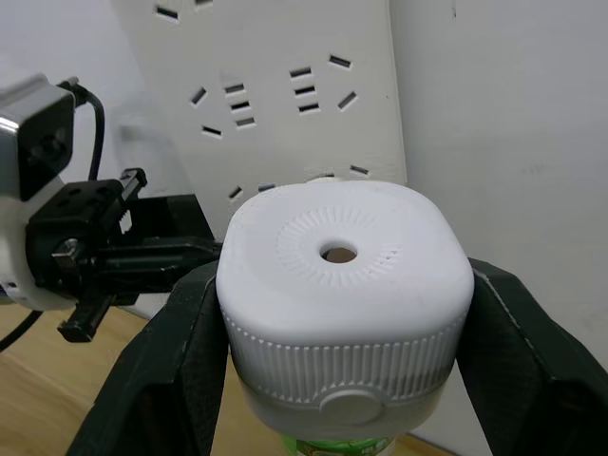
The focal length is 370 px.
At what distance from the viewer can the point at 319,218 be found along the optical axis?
94mm

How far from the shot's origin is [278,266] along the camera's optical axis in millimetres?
79

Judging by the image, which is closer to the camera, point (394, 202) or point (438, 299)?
point (438, 299)

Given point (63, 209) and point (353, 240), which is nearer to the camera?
point (353, 240)

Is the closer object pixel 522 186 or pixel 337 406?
pixel 337 406

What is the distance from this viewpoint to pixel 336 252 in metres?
0.09

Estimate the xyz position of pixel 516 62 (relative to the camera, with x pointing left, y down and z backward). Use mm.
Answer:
(-79, -63, -135)

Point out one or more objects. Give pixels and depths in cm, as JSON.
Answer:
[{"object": "mosquito repellent heater", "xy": [345, 284], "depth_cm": 7.4}]

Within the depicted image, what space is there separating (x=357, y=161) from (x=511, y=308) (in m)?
0.10

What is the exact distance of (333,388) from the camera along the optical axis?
72mm

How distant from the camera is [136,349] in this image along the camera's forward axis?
63 mm

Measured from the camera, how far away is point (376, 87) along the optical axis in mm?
135

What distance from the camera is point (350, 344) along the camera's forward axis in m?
0.07

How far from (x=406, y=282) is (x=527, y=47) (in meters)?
0.11

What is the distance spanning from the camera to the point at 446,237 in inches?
3.32

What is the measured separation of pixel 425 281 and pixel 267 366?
3.5 cm

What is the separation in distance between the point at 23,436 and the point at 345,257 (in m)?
0.41

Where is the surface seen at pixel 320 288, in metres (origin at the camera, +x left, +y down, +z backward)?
(-0.003, 0.011, -0.073)
